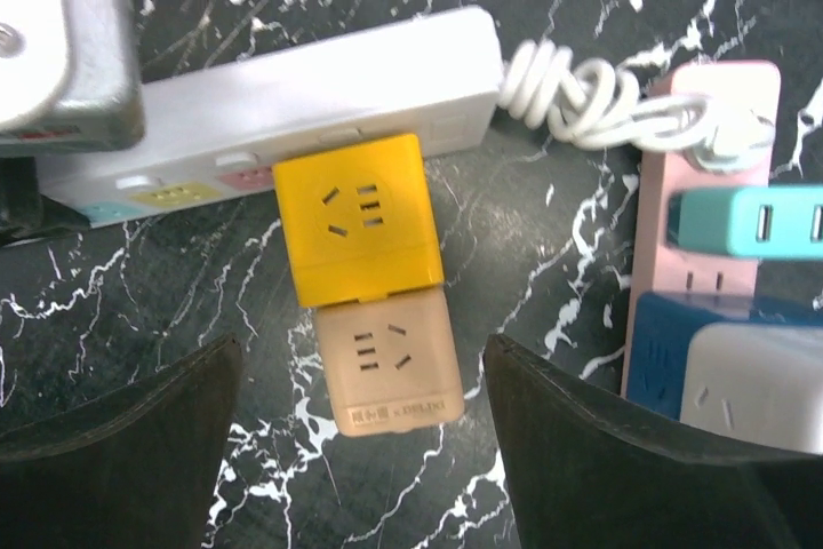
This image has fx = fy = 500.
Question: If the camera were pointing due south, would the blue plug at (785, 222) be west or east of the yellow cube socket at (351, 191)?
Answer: West.

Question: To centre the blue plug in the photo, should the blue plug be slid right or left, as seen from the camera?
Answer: Left.

